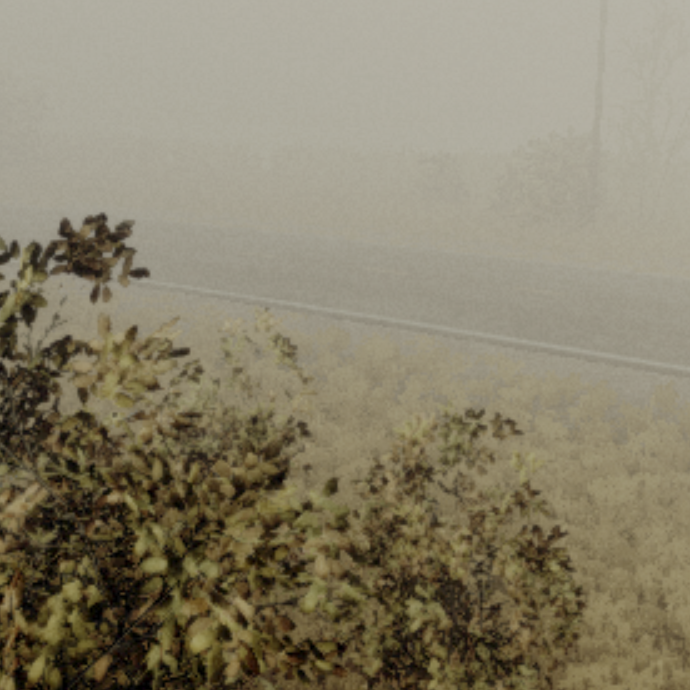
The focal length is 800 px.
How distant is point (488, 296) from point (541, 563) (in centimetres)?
1616

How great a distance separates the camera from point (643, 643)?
917cm

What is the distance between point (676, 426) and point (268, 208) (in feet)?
79.9

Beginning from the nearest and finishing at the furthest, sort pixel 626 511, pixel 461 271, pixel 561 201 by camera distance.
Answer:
1. pixel 626 511
2. pixel 461 271
3. pixel 561 201

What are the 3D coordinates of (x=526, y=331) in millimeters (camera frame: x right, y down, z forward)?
(4464, -374, 19118)

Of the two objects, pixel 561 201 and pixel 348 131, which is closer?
pixel 561 201

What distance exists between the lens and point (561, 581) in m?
6.15

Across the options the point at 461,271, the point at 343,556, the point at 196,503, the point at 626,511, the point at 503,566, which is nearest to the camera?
the point at 196,503

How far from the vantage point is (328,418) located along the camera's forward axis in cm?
1594

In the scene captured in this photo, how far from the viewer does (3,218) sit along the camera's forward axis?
34.7 meters

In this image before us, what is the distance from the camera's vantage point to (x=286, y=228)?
32356mm

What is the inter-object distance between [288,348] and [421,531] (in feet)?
8.24

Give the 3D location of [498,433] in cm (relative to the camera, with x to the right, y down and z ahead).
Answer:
(127, 70, 648)

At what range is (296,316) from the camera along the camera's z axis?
70.3ft

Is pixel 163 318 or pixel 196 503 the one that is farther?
pixel 163 318

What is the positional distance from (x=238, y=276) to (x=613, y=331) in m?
11.6

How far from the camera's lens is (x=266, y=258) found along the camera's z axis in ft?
87.3

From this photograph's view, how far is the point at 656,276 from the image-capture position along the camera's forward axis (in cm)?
2319

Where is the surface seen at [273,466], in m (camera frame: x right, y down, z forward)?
(-0.32, 0.57, 4.04)

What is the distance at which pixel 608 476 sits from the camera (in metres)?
12.2

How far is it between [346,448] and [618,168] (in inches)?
781

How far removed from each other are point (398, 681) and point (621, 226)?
24369 millimetres

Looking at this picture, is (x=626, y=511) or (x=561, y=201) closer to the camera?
(x=626, y=511)
